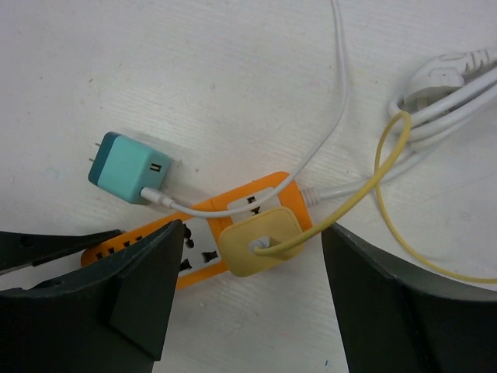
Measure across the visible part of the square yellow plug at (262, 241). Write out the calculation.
True size ≈ 4.5 cm
Opposite edges: (224, 258), (299, 225)
Size in the image = sqrt((299 - 224)^2 + (258 - 225)^2) = 82 px
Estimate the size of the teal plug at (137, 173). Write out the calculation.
True size ≈ 4.7 cm
Opposite edges: (97, 154), (160, 184)
Size in the image = sqrt((160 - 97)^2 + (184 - 154)^2) = 70 px
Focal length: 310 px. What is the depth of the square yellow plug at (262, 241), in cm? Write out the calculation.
Depth = focal length * true size / size in the image = 310 * 4.5 / 82 = 17.0 cm
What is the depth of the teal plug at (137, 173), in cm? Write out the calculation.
Depth = focal length * true size / size in the image = 310 * 4.7 / 70 = 20.8 cm
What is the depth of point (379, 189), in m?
0.22
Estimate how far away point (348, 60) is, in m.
0.23
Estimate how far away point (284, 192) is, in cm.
19.7
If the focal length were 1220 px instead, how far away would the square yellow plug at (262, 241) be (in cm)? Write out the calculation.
Depth = focal length * true size / size in the image = 1220 * 4.5 / 82 = 67.0 cm
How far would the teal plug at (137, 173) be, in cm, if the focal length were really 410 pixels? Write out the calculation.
Depth = focal length * true size / size in the image = 410 * 4.7 / 70 = 27.5 cm
